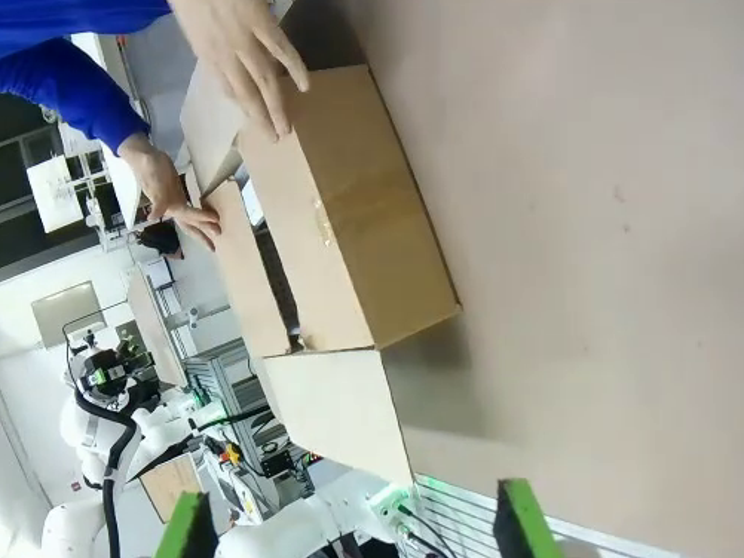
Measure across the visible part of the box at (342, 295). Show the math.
True size ~ 32.4 cm
Endpoints: (283, 138), (410, 477)
Apparent size = sqrt((410 - 283)**2 + (477 - 138)**2) = 362 px
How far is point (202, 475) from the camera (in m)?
3.167
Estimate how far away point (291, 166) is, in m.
0.450
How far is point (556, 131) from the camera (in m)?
0.323
